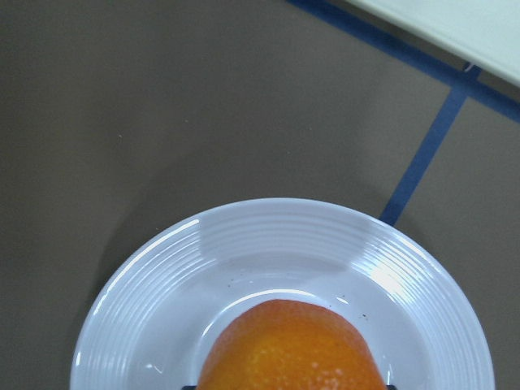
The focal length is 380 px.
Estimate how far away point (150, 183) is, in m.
0.217
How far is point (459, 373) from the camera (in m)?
0.202
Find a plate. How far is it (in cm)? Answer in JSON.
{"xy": [236, 256], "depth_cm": 20.5}
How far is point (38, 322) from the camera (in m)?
0.225
